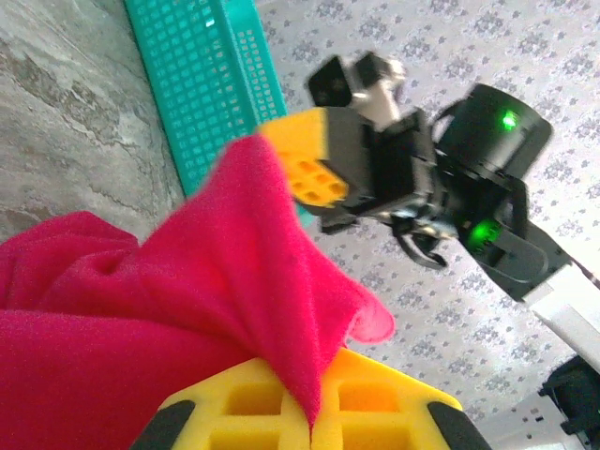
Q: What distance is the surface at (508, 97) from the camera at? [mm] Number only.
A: 266
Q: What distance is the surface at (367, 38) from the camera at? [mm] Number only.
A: 666
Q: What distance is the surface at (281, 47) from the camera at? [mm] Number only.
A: 683
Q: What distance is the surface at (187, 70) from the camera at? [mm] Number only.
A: 356
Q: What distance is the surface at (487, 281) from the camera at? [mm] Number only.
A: 703
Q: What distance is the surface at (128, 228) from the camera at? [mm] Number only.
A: 281
